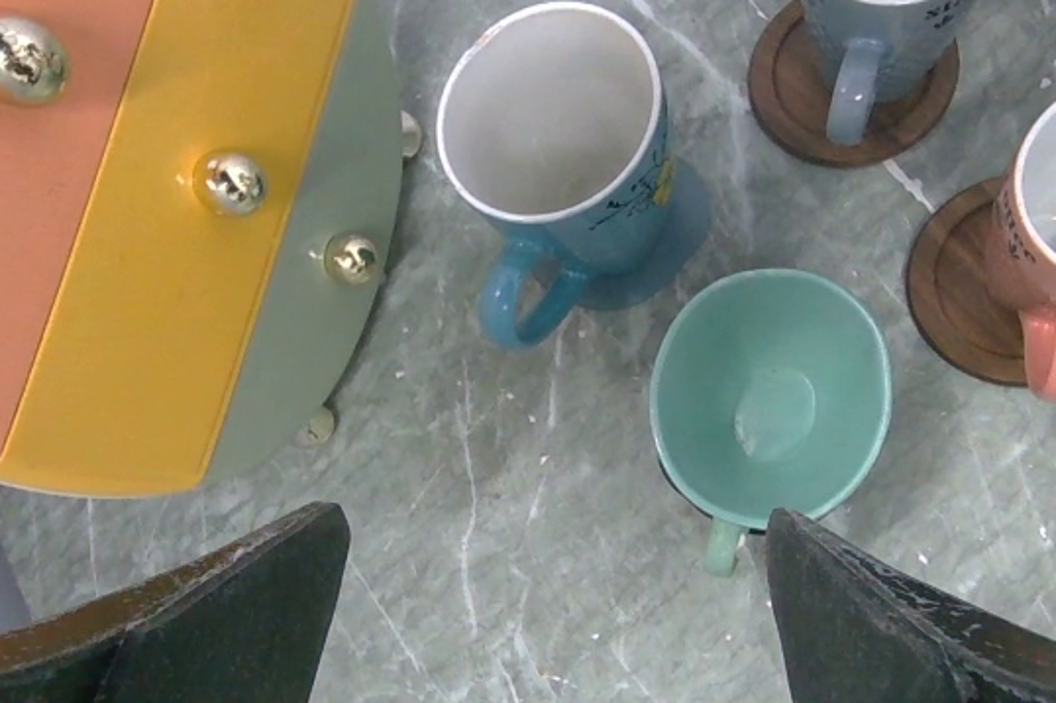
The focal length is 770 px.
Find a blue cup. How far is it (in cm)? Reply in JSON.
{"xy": [552, 122], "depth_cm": 31.3}
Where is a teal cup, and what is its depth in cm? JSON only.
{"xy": [770, 383], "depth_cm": 33.3}
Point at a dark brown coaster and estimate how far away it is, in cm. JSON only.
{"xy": [792, 99], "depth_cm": 34.7}
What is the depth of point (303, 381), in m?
0.34
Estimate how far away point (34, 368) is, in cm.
22.2
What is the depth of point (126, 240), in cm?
23.7
